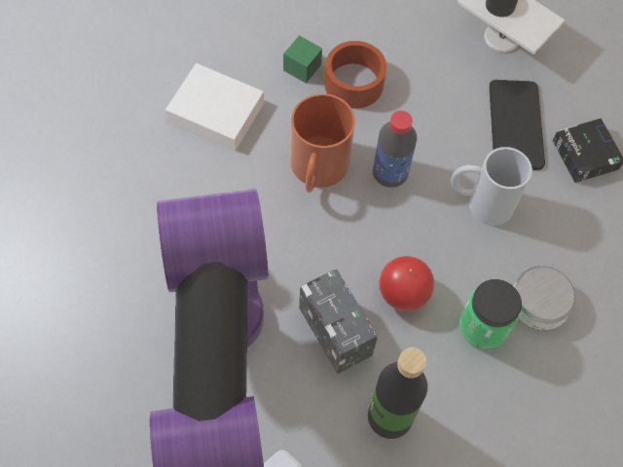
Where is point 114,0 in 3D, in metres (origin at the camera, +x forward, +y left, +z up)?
(1.543, 0.320, 0.378)

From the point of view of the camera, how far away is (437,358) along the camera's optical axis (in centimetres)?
129.1

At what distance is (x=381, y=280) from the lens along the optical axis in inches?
50.79

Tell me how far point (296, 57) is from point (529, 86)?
36.6cm

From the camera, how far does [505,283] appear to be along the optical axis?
4.069 feet

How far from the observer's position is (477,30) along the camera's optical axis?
1540mm

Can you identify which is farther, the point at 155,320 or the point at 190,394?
the point at 155,320

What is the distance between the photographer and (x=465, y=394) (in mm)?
1270

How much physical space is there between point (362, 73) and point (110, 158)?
0.412 meters

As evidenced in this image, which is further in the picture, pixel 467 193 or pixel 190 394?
pixel 467 193

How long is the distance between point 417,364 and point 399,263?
0.258 meters

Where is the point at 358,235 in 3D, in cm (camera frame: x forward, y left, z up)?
(136.9, -6.8, -0.4)

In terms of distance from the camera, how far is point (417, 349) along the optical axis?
3.452 ft

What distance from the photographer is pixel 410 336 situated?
1304mm

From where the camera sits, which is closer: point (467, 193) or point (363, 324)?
point (363, 324)

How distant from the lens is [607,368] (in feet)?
4.242

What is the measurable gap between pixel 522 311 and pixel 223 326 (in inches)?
23.84
